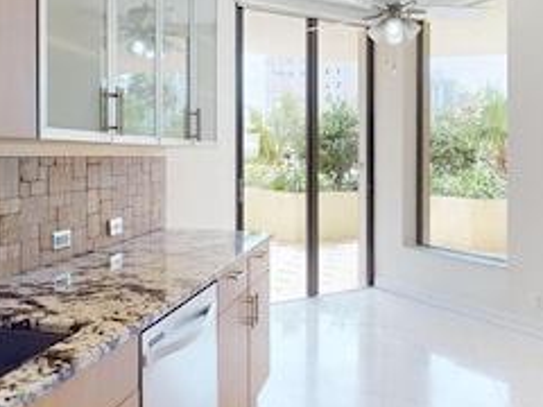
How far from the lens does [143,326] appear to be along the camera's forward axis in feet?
5.43

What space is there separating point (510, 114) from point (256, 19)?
226 centimetres

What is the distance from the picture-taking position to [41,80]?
1.72m

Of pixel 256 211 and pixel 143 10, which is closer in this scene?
pixel 143 10

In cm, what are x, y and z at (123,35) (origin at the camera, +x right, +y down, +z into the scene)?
(-54, -60, 236)

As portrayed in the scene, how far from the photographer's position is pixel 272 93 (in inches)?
233

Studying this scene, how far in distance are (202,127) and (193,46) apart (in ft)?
1.38

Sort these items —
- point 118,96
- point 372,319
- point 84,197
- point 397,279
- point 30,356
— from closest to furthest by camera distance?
point 30,356, point 118,96, point 84,197, point 372,319, point 397,279

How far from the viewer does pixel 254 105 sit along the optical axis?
5723 millimetres

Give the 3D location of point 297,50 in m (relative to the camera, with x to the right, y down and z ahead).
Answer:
(0.22, -1.38, 6.05)

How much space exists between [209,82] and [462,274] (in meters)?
3.07

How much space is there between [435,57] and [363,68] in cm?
71

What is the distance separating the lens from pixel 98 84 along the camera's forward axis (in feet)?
7.04

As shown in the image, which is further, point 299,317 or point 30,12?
point 299,317

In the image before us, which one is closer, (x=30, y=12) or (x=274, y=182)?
(x=30, y=12)

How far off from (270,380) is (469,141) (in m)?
3.04

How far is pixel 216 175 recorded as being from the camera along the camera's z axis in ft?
15.9

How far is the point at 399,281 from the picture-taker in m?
6.27

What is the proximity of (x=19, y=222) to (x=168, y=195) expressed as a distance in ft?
5.84

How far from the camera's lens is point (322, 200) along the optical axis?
6.22m

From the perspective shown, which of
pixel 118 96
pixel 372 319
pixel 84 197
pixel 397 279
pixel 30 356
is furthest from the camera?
pixel 397 279

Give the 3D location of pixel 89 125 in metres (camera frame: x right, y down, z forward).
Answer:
(-0.59, -0.25, 2.07)

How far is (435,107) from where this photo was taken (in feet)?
19.8
